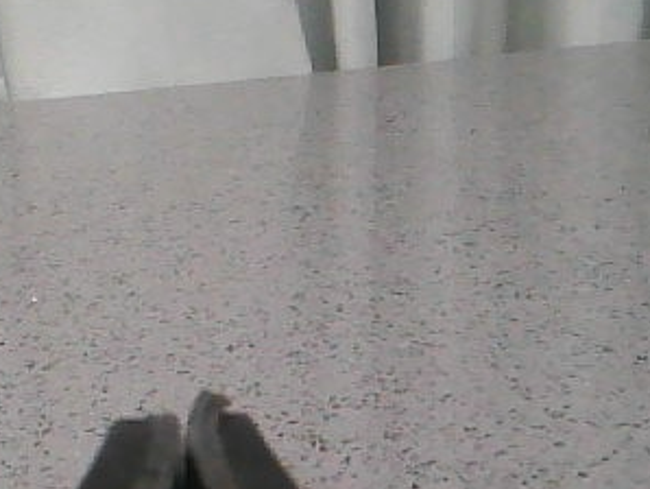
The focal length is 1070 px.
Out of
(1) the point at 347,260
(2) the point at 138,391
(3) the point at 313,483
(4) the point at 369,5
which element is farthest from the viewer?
(4) the point at 369,5

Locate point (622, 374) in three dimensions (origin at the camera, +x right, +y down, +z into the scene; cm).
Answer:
(8.5, 3.7, 32.5)

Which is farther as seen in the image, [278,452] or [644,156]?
[644,156]

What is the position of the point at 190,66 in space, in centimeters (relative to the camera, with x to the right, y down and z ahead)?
(-8.4, -11.2, 66.6)

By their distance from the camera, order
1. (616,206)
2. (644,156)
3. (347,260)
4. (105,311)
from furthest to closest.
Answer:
1. (644,156)
2. (616,206)
3. (347,260)
4. (105,311)

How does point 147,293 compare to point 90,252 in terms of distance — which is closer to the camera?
point 147,293

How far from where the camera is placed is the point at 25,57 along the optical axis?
0.652 meters

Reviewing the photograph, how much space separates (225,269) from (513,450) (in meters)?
0.152

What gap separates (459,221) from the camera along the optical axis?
442 mm

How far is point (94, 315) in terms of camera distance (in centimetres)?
37.1

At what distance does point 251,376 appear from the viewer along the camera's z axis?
1.072ft

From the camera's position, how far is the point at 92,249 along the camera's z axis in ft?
1.401

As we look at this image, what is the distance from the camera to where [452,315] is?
36.2cm

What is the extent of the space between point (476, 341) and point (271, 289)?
0.079 meters

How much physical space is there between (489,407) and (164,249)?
0.165 meters

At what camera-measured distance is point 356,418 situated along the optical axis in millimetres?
304

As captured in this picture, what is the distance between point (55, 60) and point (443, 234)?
0.330 metres

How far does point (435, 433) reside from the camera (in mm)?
297

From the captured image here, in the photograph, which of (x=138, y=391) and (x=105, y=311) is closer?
(x=138, y=391)

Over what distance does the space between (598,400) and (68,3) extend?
0.447m

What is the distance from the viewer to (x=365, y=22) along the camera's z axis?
0.684 metres

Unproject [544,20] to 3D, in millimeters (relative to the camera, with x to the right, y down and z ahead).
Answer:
(141, -146, 727)

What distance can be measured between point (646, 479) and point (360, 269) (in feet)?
0.486
